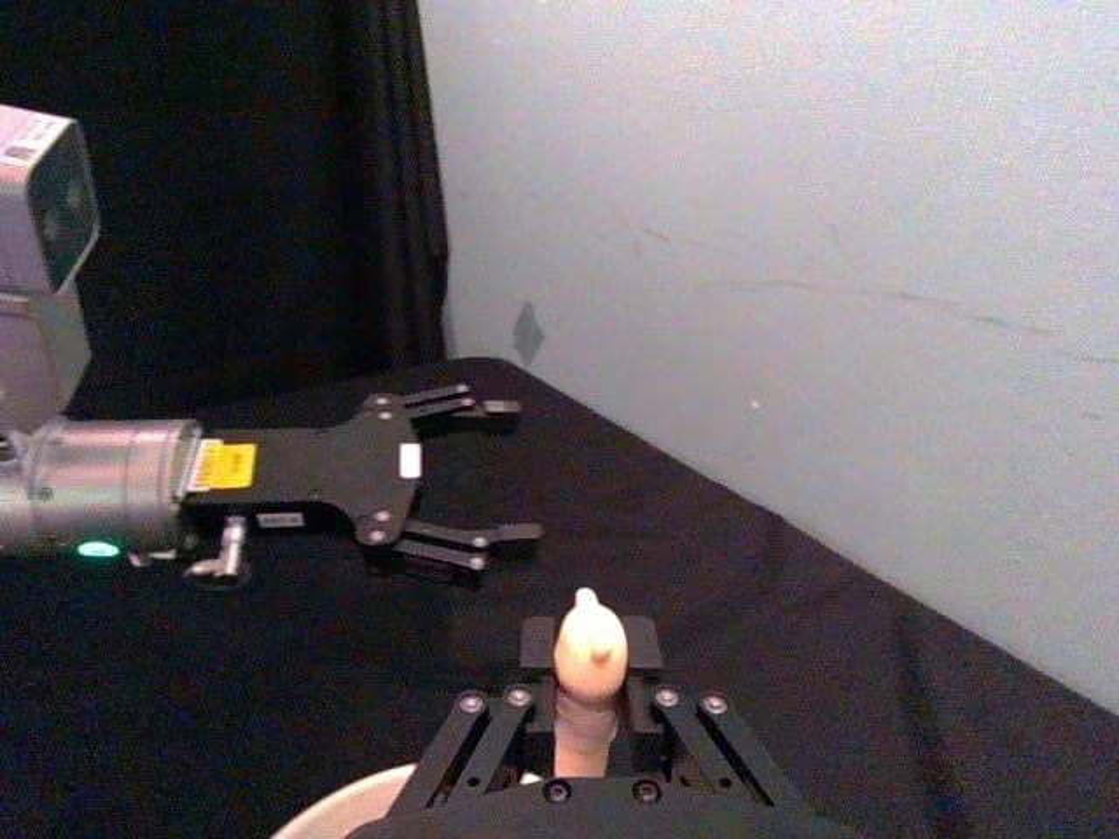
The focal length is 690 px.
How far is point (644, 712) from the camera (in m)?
0.14
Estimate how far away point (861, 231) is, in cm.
40.2
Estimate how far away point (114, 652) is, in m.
0.39
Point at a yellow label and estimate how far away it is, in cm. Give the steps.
Position in the image: (228, 467)
Edge pixels: (196, 465), (254, 465)
Span in the image = 254 − 196 = 58 px
True span ≈ 2.4 cm
Depth = focal length × true span / span in the image = 690 × 2.4 / 58 = 28.6 cm
